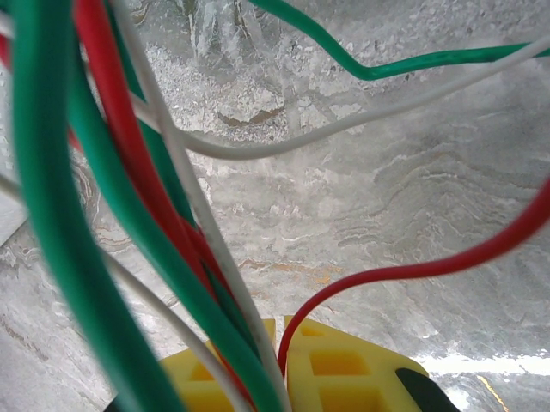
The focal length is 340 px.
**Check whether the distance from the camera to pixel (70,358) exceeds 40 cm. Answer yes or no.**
No.

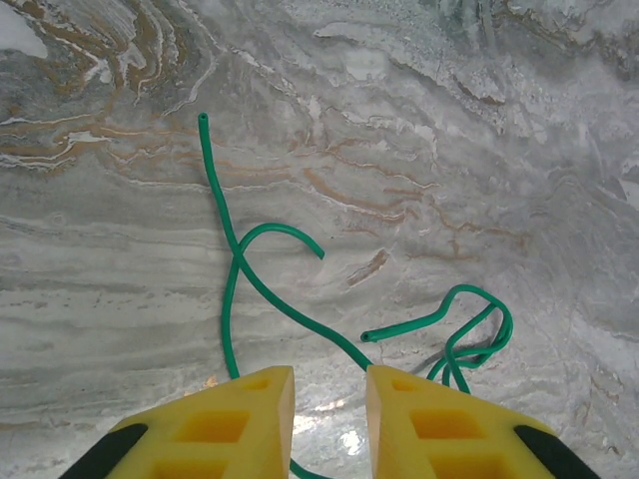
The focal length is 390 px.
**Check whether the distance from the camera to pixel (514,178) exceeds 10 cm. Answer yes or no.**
Yes.

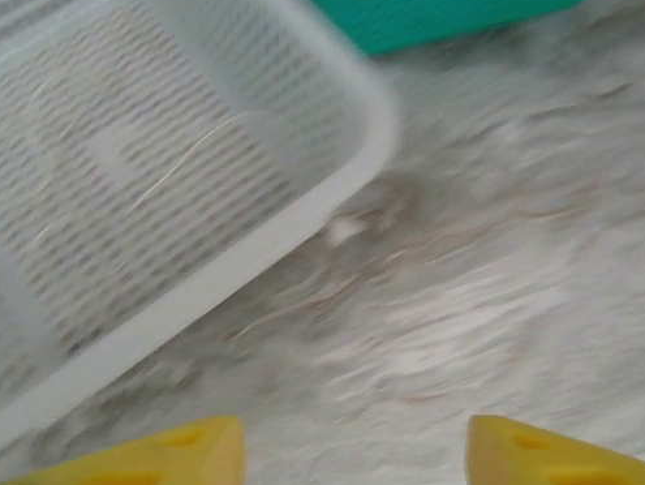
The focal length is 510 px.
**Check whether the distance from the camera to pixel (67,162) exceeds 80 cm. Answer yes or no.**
No.

